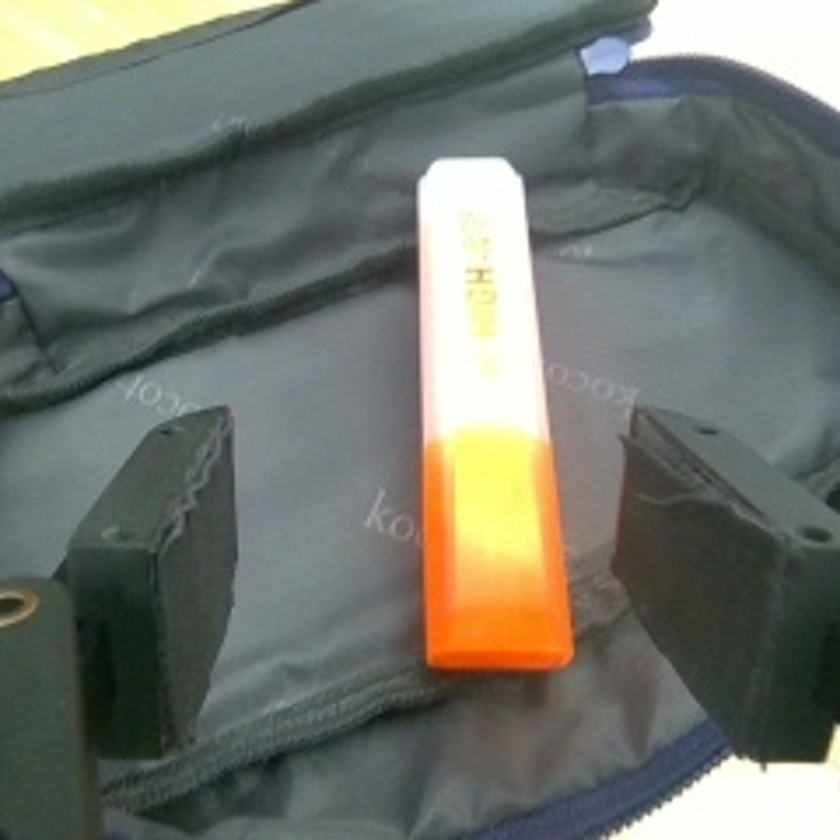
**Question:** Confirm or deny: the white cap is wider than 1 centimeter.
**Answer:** yes

